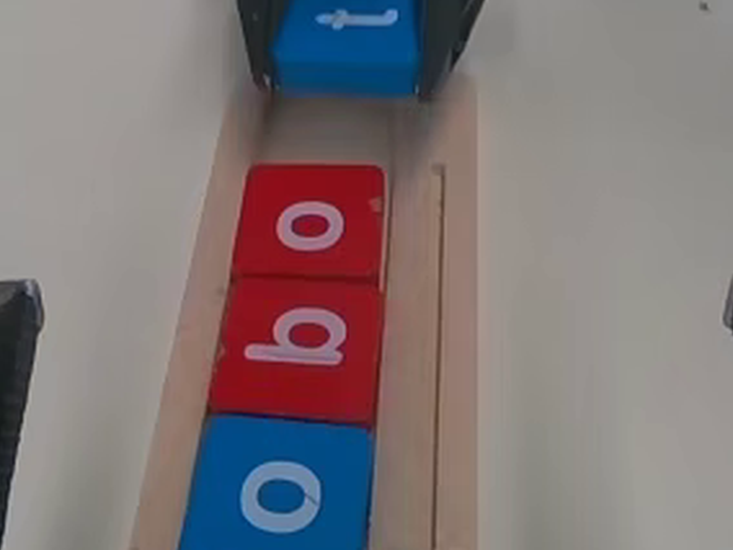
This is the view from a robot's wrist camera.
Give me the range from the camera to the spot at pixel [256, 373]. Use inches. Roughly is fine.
I'd estimate 7 in.
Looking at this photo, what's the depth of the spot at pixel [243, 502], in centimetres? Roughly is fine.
I'd say 17 cm.
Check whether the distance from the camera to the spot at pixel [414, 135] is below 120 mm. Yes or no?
No.
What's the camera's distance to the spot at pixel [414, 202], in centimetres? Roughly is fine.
The depth is 23 cm.
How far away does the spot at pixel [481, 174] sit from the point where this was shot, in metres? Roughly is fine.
I'd say 0.24 m.
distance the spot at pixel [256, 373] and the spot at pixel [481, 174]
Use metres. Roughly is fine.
About 0.08 m, straight-line.
